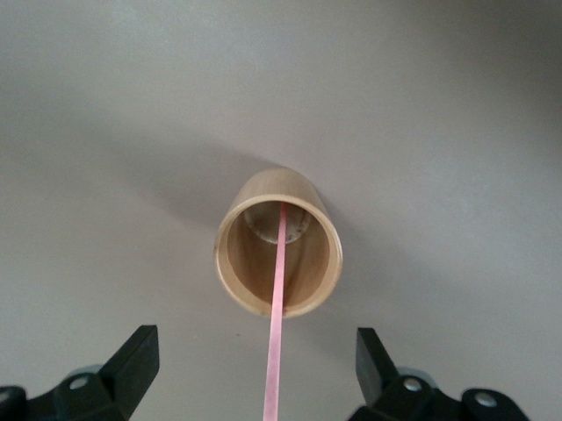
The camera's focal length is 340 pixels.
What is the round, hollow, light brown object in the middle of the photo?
It looks like a wooden cup.

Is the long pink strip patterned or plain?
Plain pink

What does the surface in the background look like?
It is a plain, smooth grey surface with soft shadows on it.

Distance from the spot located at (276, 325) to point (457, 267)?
0.229 m.

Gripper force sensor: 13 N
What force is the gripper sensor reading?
The gripper force sensor reads 13 N.

